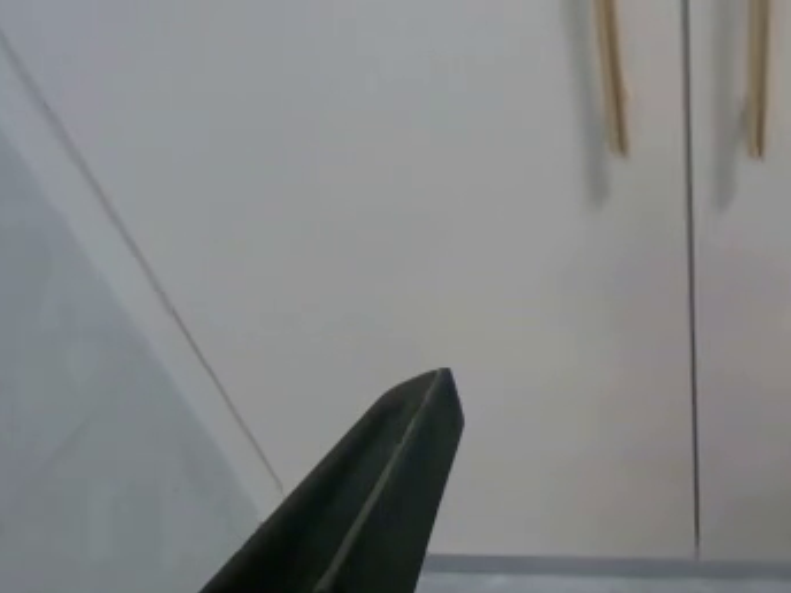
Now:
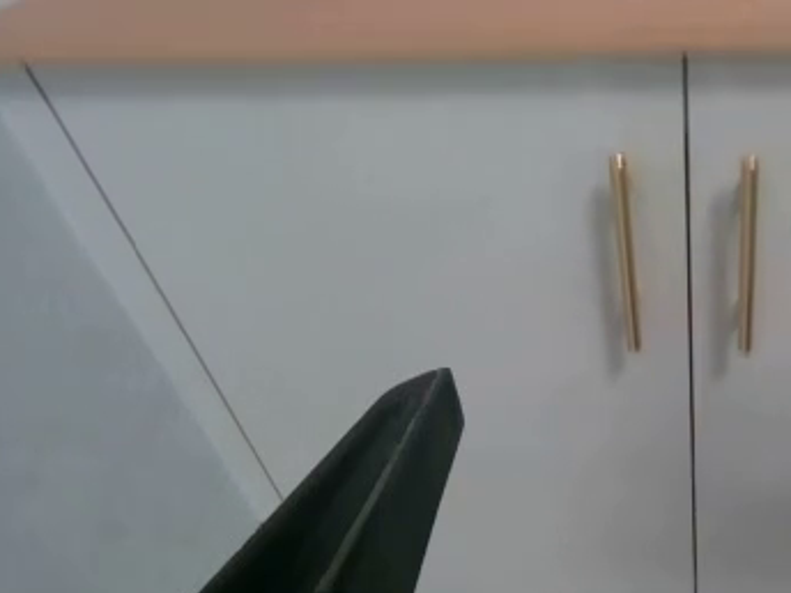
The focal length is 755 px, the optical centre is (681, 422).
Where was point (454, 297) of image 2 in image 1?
[399, 94]
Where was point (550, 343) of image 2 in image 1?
[519, 160]
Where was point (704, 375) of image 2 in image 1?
[705, 204]
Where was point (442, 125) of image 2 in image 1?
out of view
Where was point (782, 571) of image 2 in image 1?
out of view
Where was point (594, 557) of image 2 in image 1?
[580, 454]
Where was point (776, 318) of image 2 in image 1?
out of view
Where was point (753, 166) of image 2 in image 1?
out of view
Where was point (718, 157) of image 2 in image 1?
out of view
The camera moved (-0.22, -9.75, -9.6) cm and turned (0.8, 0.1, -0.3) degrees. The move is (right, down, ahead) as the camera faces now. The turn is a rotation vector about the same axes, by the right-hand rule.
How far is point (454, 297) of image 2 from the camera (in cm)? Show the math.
In image 1: (399, 94)
Lens distortion: small
With the camera's turn undone = (399, 94) rotated by (-0.8, -0.1, 0.3) degrees = (401, 105)
Shift in y = 105 - 297 = -192 px
Pixels from centre = 105 - 422 = -317 px
Depth = (focal length * move down - pixels from centre * move ahead) / shift = (755 * (-9.75) - (-317) * (-9.6)) / (-192) = (-7361.25 - 3043.2) / (-192) = -10404.45 / (-192) = 54.2 cm
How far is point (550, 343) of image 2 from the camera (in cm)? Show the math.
In image 1: (519, 160)
Lens distortion: small
With the camera's turn undone = (519, 160) rotated by (-0.8, -0.1, 0.3) degrees = (520, 171)
Shift in y = 171 - 343 = -172 px
Pixels from centre = 171 - 422 = -251 px
Depth = (focal length * move down - pixels from centre * move ahead) / shift = (755 * (-9.75) - (-251) * (-9.6)) / (-172) = (-7361.25 - 2409.6) / (-172) = -9770.85 / (-172) = 56.8 cm
